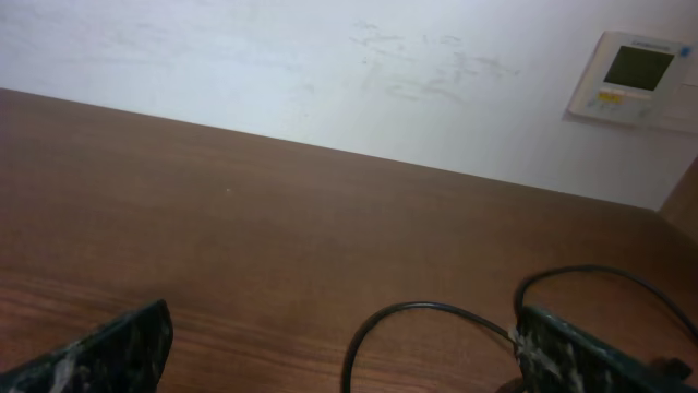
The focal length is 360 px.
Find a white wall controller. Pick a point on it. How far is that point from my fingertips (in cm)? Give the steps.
Where the fingertips would meet: at (345, 325), depth ≈ 9.5 cm
White wall controller: at (638, 66), depth ≈ 51.5 cm
Ahead = object depth - fingertip depth = 51.5 - 9.5 = 42.0 cm
Right of the fingertips ≈ 43.0 cm
Down from the fingertips ≈ -22.4 cm
Straight-line distance = √(ahead² + right² + down²) = √(42.0² + 43.0² + (-22.4)²) = 64.1 cm
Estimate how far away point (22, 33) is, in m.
0.569
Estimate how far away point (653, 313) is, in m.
0.387
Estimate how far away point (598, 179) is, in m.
0.620
